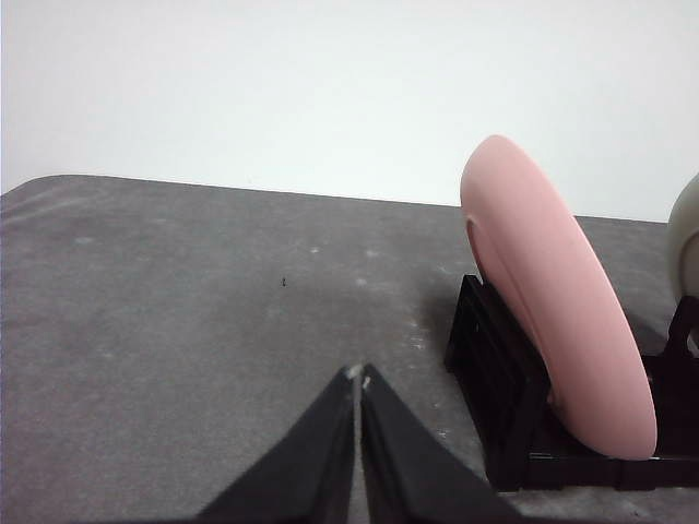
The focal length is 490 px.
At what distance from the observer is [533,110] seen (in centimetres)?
70.4

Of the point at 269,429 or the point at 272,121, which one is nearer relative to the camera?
the point at 269,429

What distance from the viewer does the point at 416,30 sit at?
0.653 meters

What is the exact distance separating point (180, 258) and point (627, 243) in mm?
577

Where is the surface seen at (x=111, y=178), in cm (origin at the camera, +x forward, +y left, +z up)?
(71.2, 35.0, 12.0)

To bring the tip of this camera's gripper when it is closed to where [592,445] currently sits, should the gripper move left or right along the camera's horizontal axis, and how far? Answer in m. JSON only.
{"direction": "right", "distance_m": 0.117}

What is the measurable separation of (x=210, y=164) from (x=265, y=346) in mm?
413

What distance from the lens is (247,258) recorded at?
20.53 inches

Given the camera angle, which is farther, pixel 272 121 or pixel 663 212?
pixel 663 212

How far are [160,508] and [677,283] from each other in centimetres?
38.7

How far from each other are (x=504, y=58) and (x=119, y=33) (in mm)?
503

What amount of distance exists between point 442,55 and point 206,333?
19.37 inches

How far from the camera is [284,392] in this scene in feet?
1.114

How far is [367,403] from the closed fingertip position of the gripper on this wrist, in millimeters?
23

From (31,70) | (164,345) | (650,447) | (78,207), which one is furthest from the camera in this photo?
(31,70)

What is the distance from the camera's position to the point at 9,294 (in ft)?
1.367

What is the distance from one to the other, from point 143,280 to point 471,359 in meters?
0.304

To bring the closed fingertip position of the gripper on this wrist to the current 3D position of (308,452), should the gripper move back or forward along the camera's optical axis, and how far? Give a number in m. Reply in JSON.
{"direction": "back", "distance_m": 0.041}

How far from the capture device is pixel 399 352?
39.7 cm

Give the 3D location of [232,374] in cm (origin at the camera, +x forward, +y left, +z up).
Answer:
(35.1, 8.9, -7.9)

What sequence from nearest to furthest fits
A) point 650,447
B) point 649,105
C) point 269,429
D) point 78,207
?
point 650,447
point 269,429
point 78,207
point 649,105

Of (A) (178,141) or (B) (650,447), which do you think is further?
(A) (178,141)

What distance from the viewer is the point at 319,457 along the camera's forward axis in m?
0.081

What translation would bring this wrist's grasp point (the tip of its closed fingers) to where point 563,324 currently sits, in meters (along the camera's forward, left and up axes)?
(0.093, -0.088, 0.003)

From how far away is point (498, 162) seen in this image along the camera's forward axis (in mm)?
249

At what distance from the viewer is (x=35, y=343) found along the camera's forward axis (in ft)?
1.181

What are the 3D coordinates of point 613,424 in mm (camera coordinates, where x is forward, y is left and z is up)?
(222, -114, -72)
